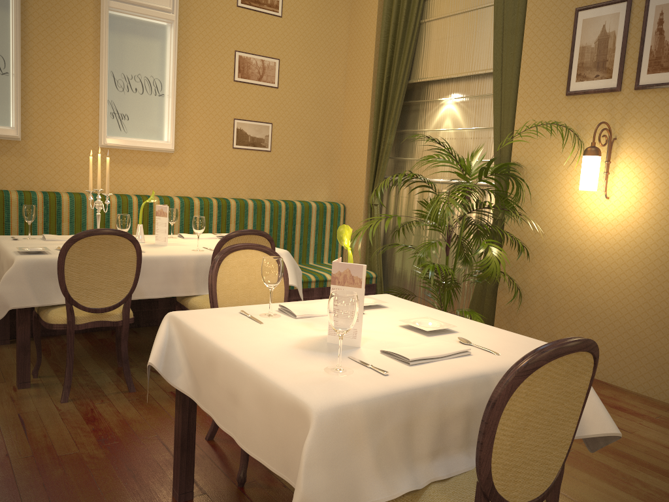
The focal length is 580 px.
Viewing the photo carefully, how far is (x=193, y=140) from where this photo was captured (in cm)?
555

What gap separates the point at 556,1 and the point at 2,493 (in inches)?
180

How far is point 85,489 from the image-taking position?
7.61ft

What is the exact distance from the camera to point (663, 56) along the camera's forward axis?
371cm

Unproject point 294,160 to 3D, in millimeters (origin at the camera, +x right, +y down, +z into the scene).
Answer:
(-432, -973, 6230)

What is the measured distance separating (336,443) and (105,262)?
86.0 inches

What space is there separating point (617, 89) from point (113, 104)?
13.4 ft

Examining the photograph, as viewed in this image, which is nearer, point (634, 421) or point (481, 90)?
point (634, 421)

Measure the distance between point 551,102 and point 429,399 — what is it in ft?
11.3

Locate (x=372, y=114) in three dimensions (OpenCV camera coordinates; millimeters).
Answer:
(407, -1449, 6163)

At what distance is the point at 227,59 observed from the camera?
5631 millimetres

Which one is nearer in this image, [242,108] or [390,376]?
[390,376]

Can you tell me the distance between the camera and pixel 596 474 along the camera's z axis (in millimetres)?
2727

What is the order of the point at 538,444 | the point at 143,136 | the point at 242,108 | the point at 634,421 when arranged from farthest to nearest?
1. the point at 242,108
2. the point at 143,136
3. the point at 634,421
4. the point at 538,444

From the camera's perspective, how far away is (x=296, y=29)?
6.03m

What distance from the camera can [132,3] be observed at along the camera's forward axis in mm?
5030

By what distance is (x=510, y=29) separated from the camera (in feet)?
15.4

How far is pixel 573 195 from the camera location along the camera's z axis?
4.25m

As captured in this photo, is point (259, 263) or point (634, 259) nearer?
point (259, 263)

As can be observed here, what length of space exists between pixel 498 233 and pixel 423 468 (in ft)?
10.3

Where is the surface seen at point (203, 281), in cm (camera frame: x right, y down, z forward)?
(-85, 20, 376)

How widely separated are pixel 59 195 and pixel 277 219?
6.79ft

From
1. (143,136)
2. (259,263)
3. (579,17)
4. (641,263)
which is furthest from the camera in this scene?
(143,136)
